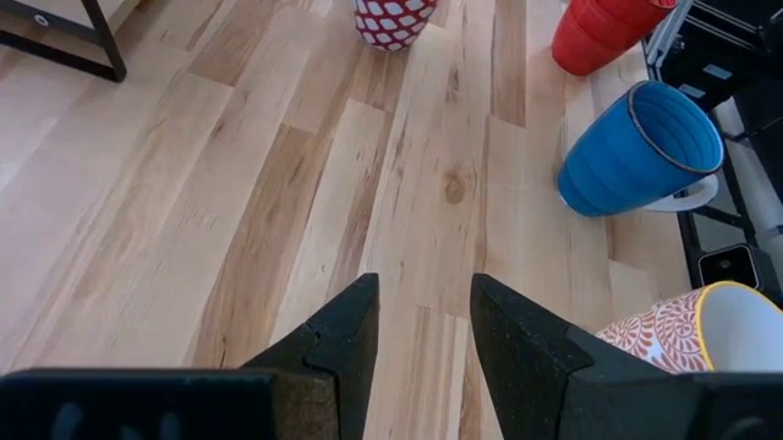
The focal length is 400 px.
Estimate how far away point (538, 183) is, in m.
0.374
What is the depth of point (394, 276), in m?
0.290
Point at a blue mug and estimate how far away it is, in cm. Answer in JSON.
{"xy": [649, 150], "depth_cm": 28.3}
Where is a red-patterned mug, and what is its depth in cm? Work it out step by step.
Location: (393, 20)
Edges: (356, 25), (425, 25)
Apparent size = 425 - 356 = 69 px
True size ≈ 6.5 cm
Depth = focal length * true size / apparent size = 400 * 6.5 / 69 = 37.7 cm
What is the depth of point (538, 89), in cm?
43.6
